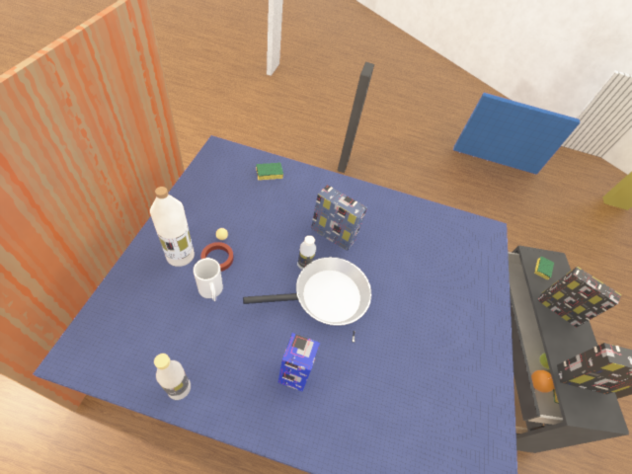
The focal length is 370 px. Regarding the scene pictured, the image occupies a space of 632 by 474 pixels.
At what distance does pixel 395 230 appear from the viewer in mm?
1416

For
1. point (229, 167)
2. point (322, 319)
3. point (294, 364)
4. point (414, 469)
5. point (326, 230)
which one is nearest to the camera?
point (294, 364)

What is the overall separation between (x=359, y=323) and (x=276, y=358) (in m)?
0.28

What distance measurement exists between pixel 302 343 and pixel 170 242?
504 millimetres

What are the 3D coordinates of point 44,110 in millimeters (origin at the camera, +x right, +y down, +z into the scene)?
(-710, -332, 972)

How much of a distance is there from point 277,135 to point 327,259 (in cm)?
173.6

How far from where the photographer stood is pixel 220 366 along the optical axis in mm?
1039

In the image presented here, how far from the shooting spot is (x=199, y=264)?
1.11 metres

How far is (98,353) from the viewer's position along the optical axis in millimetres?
1019

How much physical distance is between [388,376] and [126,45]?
1315mm

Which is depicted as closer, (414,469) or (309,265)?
(414,469)

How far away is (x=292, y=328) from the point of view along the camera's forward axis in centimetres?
113.3

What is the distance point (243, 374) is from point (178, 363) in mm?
211

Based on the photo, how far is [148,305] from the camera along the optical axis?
1.12 m

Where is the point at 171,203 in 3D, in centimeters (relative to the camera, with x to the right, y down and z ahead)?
(-39.4, -9.0, 101.1)

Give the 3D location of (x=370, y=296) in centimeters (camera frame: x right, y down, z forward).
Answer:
(17.5, 19.0, 118.2)

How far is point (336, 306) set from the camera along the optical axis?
119.1cm

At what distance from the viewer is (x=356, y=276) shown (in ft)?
4.08

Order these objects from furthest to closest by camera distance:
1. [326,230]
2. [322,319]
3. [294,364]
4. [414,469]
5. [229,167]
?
1. [229,167]
2. [326,230]
3. [322,319]
4. [414,469]
5. [294,364]

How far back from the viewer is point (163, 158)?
161.8 centimetres

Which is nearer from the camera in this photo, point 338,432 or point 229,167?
point 338,432

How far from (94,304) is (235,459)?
891mm
